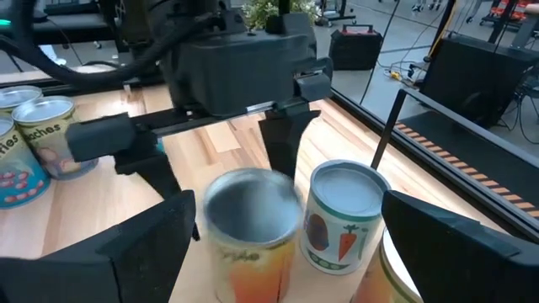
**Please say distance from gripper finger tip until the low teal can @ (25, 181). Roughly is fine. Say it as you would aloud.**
thirty-nine centimetres

